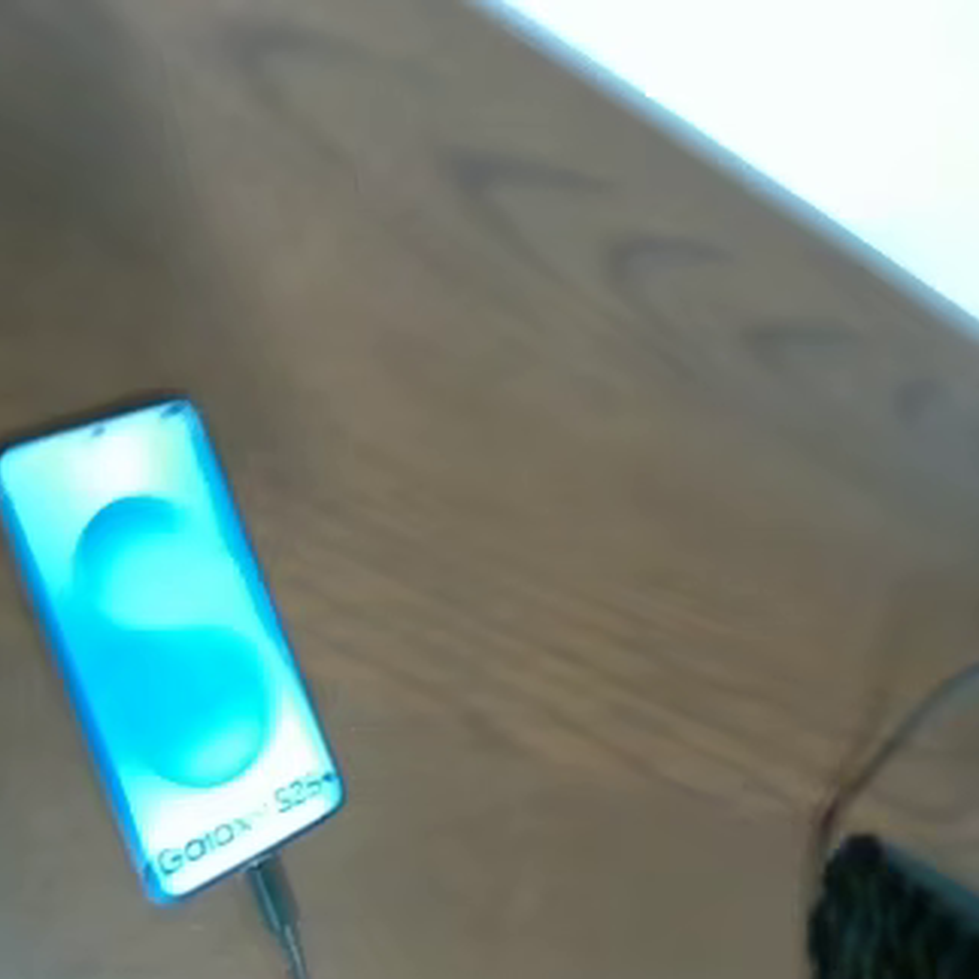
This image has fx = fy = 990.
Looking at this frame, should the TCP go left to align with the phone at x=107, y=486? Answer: Yes
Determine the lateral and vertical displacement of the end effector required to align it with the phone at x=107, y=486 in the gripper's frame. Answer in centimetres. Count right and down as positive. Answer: -8.4, 5.4
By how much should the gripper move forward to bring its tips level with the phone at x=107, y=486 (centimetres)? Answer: 23.1
